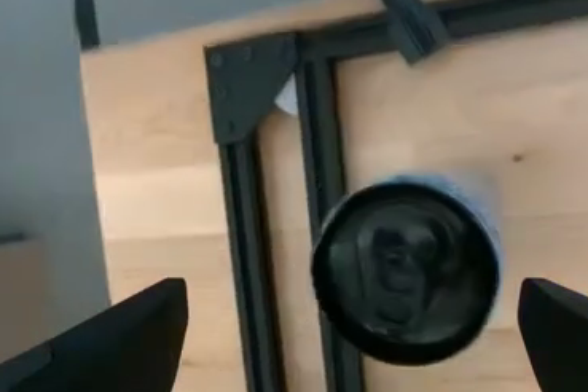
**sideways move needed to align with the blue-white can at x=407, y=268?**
right 0.8 in

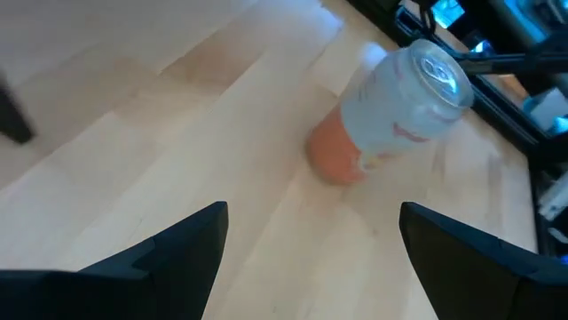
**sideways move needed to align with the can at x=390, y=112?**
right 2.3 in

